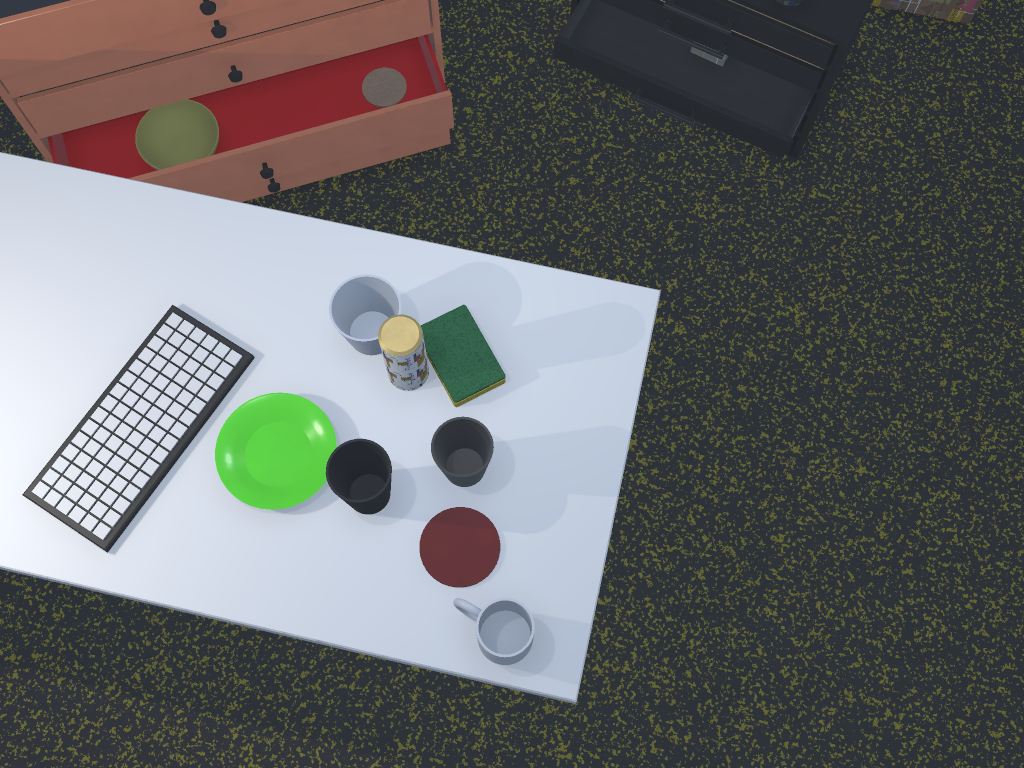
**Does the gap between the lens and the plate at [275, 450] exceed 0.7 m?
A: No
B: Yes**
B

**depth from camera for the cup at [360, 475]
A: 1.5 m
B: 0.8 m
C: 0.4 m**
A

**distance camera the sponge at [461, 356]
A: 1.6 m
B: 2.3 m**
A

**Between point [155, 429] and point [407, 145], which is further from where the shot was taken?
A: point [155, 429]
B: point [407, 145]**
B

